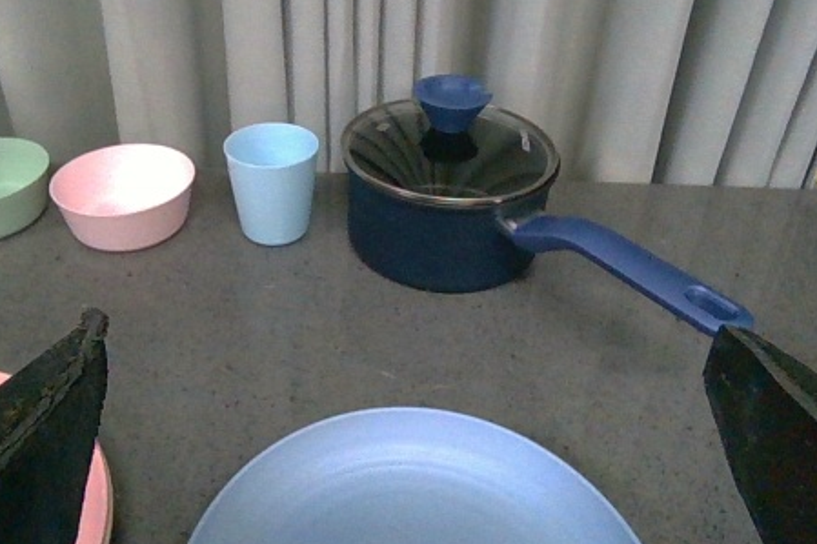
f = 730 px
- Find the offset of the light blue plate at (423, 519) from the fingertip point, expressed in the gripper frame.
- 1.4 inches to the right; 10.7 inches down; 6.4 inches forward
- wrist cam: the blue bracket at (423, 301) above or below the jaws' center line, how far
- not in frame
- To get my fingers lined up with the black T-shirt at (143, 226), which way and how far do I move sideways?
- can't see any black T-shirt
